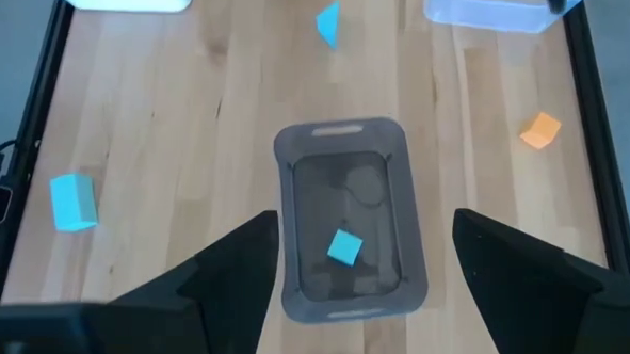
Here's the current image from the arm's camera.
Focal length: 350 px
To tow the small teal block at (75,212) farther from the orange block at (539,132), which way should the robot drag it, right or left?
left
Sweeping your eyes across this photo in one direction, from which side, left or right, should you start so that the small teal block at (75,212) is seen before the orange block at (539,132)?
left
